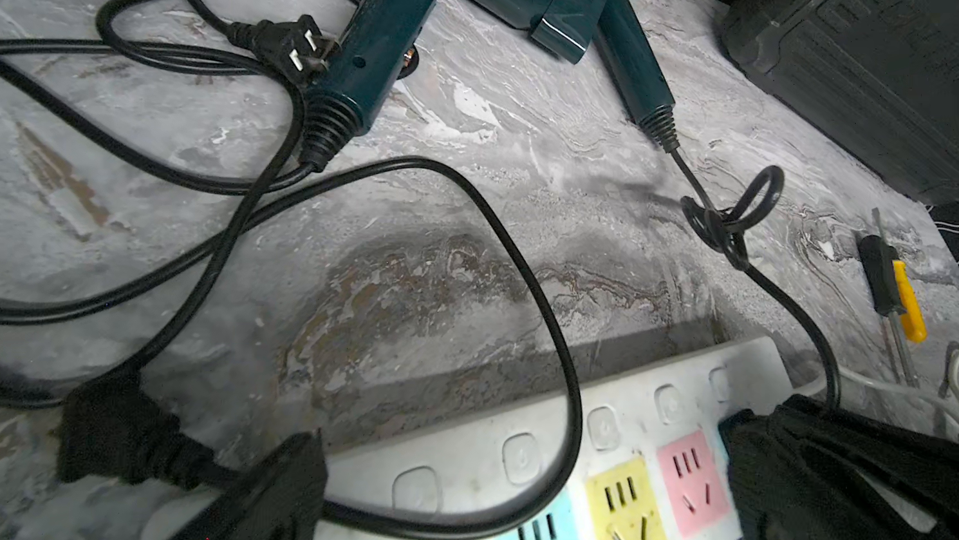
Determine the axial distance between the fingertips and the strip at (456, 470).
(A) 7 cm
(B) 4 cm
B
How much lateral travel brings the tool tip in line with the strip at (456, 470)?
(A) left: 3 cm
(B) right: 3 cm
A
Would you say the end effector should go up or down, in its camera view, to point directly at the strip at (456, 470)?
(A) up
(B) down
B
